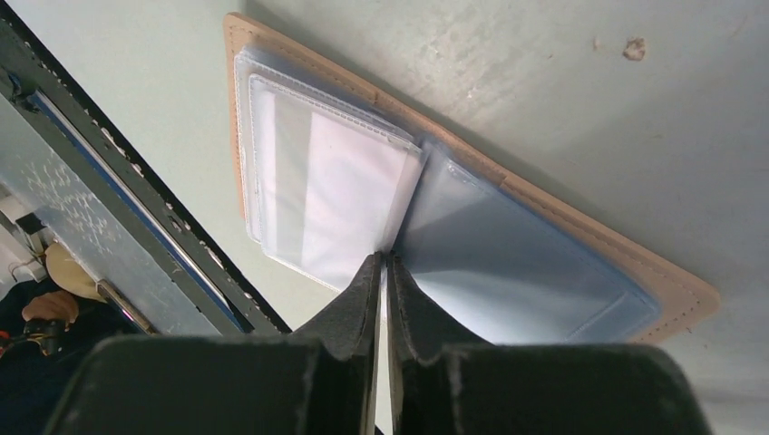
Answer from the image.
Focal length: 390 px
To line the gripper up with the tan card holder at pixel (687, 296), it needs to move 7.6 centimetres to the right.
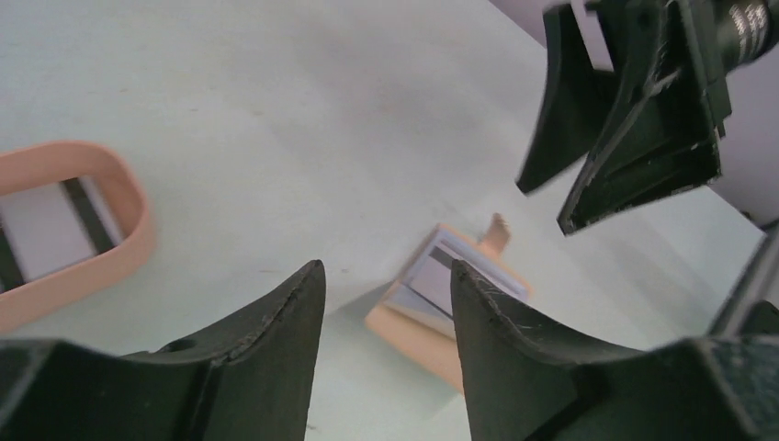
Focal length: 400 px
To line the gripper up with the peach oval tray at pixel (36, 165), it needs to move 24.0 centimetres to the left.
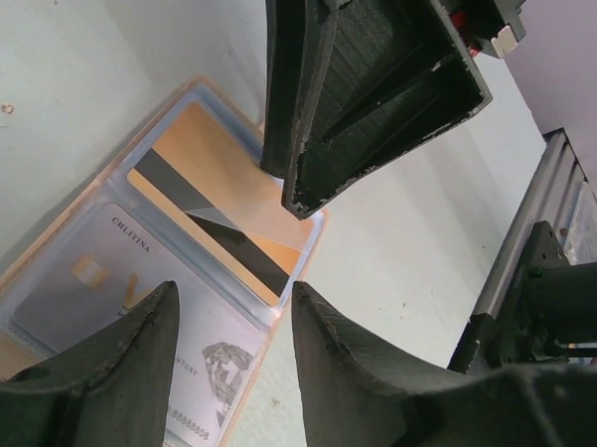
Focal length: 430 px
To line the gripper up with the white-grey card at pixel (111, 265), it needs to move 4.7 centimetres to the left.
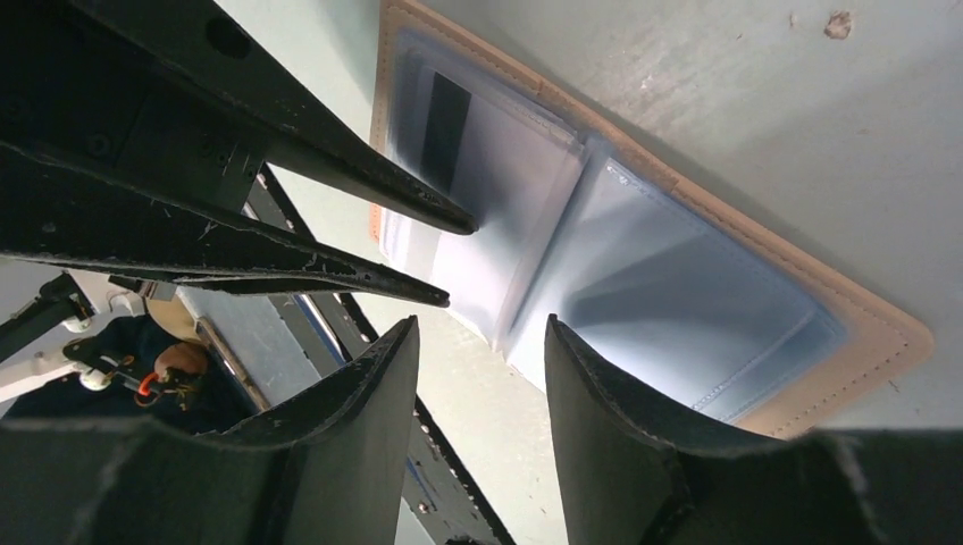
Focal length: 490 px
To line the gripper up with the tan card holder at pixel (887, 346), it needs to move 8.4 centimetres to the right.
